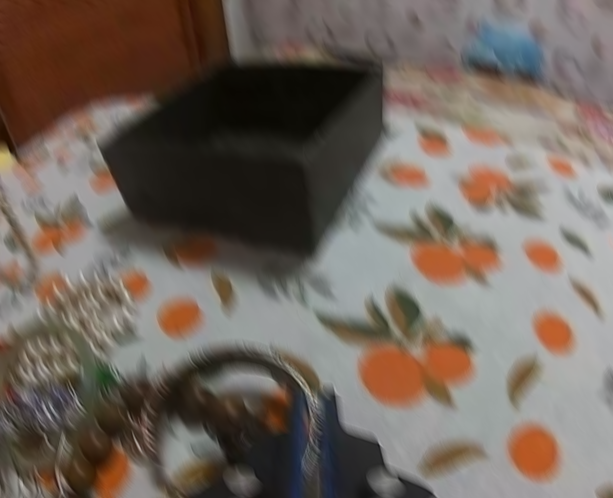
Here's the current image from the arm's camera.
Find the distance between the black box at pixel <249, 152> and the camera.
16.7cm

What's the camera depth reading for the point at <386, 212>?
21.7cm

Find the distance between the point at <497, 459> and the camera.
11.5cm

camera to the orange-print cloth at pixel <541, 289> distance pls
16.8cm

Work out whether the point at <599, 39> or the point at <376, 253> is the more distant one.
the point at <599, 39>

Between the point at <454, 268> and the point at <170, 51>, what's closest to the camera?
the point at <454, 268>

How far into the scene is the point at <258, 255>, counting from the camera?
20.2cm

